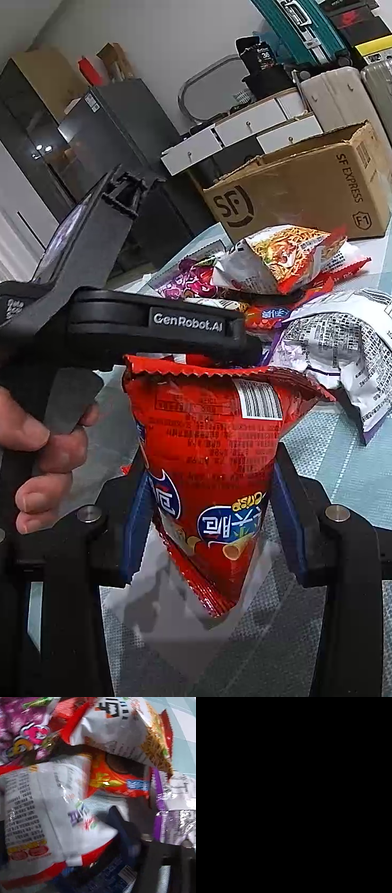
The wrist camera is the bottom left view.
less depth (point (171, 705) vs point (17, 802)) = Point (17, 802).
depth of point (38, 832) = 8.3 centimeters.
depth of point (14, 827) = 8.2 centimeters.
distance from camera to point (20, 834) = 8.1 centimeters.
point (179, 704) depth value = 30.6 centimeters.
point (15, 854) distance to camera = 7.5 centimeters.
